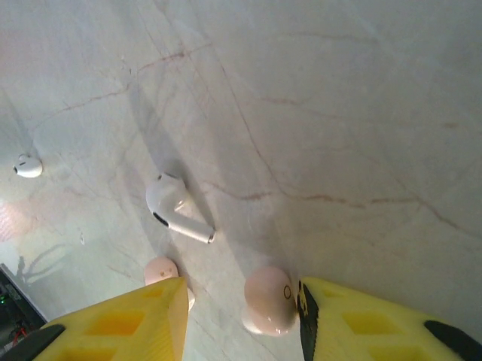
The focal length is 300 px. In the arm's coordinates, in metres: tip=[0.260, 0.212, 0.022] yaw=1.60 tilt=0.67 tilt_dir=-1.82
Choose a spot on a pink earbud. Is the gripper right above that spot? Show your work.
Pink earbud: pixel (269, 301)
Spot straight below the gripper: (246, 289)
Gap right in the picture ≈ 0.009 m
Gap up in the picture ≈ 0.000 m
Picture right, in the arm's axes = (cos(yaw), sin(yaw)) = (cos(1.60), sin(1.60)) = (-0.029, 1.000)
Picture up, in the arm's axes = (-sin(yaw), cos(yaw)) = (-1.000, -0.029)
Move = gap right · picture right + gap up · picture up = 0.009 · (-0.029, 1.000) + 0.000 · (-1.000, -0.029) = (0.000, 0.009) m
New position = tip + move = (0.260, 0.212) + (0.000, 0.009) = (0.260, 0.221) m
Length of the move = √(0.000² + 0.009²) = 0.009 m
Lined up (within 0.02 m)? 0.009 < 0.02, so yes
